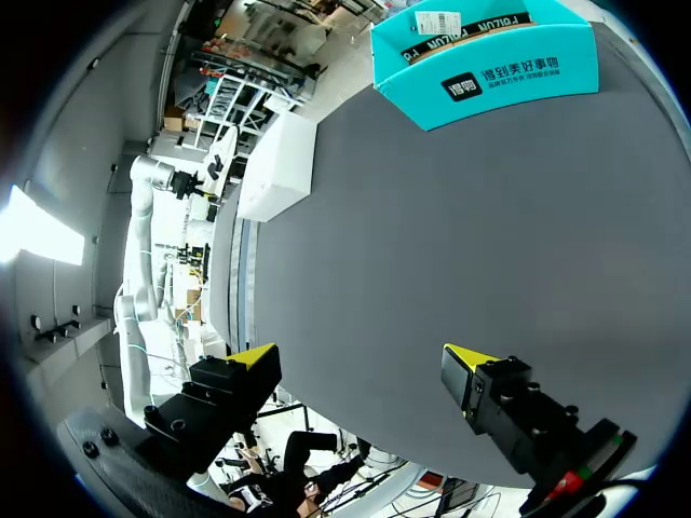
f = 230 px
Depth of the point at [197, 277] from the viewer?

About 3.56 m

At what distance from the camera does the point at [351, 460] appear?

About 1.20 m

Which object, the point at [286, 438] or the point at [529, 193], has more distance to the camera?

The point at [286, 438]

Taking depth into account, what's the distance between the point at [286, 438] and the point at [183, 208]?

About 4.62 m

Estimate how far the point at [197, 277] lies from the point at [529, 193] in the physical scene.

About 4.78 m

